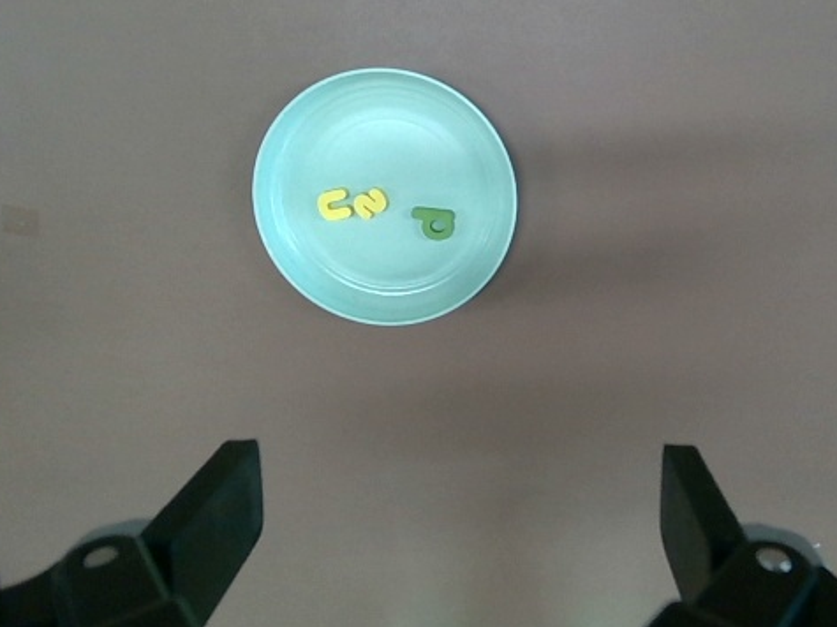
Test: the blue plate at pixel x=386, y=185 width greater than 310 mm?
A: Yes B: No
B
distance camera the blue plate at pixel x=386, y=185
A: 244 mm B: 532 mm C: 1161 mm
B
